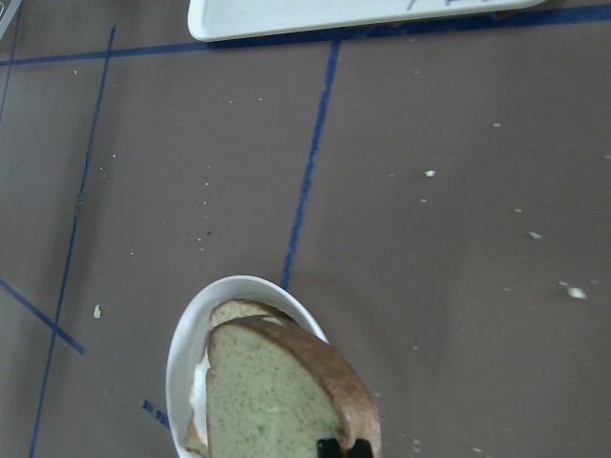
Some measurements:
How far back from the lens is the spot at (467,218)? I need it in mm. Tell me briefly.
Its depth is about 288 millimeters.
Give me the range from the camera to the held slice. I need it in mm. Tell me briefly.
185 millimeters or so.
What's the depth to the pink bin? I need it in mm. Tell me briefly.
I can't spot any pink bin.
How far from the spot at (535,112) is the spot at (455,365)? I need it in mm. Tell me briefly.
Looks like 165 millimeters.
